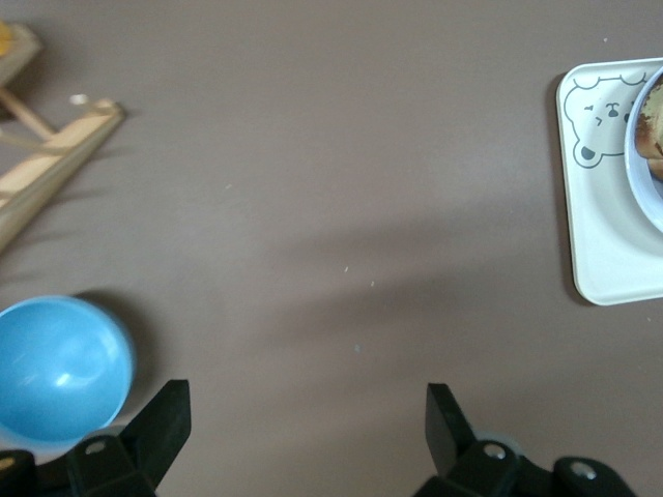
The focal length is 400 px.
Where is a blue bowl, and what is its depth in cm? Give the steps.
Pixel: (67, 362)
Edges: (67, 297), (67, 444)
Size in the image = 444 − 297 = 147 px
True size ≈ 13.5 cm
Depth = focal length × true size ÷ size in the image = 400 × 13.5 ÷ 147 = 36.7 cm
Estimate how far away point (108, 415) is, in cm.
36.3
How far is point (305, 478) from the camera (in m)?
0.430
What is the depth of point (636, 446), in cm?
46.6
